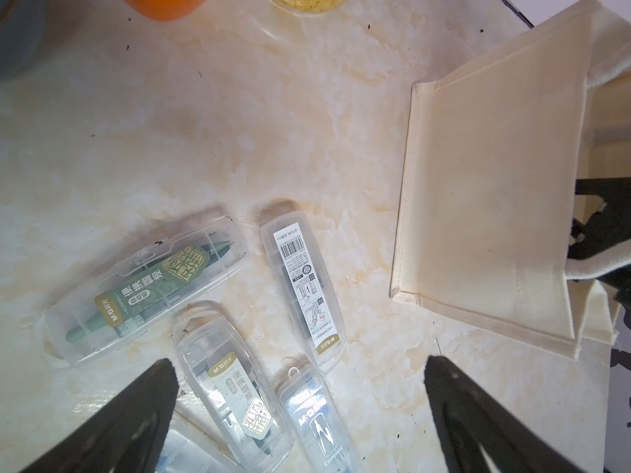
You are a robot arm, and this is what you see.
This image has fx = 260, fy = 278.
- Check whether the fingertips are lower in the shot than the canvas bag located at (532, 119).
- yes
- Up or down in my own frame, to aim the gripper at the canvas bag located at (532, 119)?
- up
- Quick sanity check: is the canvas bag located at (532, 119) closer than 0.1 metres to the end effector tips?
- no
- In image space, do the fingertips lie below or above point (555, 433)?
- above
